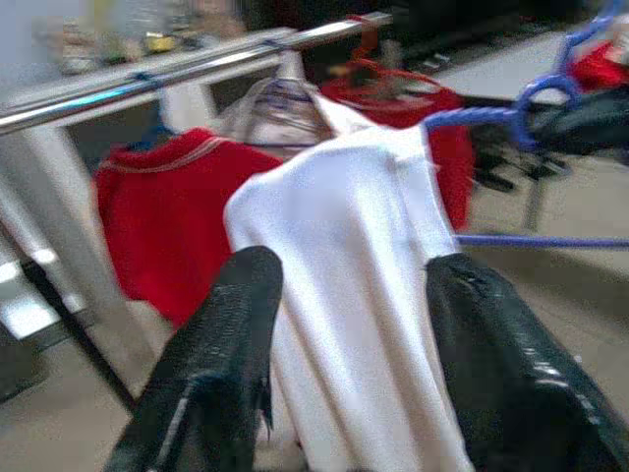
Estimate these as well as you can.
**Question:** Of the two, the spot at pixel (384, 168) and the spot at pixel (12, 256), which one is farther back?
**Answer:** spot at pixel (12, 256)

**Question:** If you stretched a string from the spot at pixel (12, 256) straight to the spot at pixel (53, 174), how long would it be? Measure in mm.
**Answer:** 518

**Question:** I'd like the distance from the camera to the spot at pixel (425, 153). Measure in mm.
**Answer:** 235

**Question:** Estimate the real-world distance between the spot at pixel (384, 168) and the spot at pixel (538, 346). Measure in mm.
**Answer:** 187

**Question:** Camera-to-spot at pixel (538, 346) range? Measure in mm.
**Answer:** 62

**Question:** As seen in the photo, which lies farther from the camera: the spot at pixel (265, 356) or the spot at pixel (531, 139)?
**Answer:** spot at pixel (531, 139)

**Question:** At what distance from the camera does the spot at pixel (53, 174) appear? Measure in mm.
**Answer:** 922

